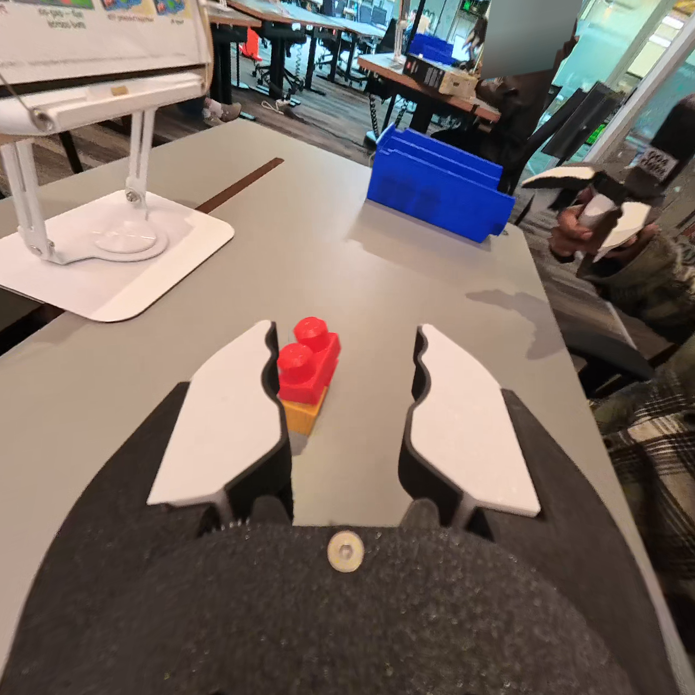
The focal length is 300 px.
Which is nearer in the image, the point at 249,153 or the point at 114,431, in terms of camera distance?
the point at 114,431

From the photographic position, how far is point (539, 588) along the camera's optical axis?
0.151 feet

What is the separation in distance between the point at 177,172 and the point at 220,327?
0.351 metres

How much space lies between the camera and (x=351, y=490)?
243 millimetres

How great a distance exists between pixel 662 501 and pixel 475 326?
0.927 ft

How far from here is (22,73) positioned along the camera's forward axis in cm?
18.0

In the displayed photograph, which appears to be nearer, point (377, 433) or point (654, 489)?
point (377, 433)

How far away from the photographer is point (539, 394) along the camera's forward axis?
37.5 cm

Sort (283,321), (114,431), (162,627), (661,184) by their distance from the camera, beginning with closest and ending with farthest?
(162,627)
(114,431)
(283,321)
(661,184)

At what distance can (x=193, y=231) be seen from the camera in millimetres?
397

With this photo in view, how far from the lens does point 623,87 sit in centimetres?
351.4

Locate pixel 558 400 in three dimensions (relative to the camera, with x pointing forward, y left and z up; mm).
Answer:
(378, -268, -66)

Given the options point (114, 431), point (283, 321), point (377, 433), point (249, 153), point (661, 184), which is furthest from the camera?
point (249, 153)

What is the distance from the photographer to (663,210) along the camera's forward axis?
2407mm

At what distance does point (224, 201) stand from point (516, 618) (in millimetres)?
554

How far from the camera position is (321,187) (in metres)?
0.599

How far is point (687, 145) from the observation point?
0.327 meters

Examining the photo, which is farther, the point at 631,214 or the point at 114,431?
the point at 631,214

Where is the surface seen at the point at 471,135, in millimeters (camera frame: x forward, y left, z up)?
(1652, -690, 1182)

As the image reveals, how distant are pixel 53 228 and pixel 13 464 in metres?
0.273

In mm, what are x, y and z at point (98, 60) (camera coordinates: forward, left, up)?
(220, 183, 212)

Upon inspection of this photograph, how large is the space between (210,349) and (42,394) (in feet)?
0.401

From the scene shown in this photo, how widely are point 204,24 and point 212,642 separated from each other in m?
0.492
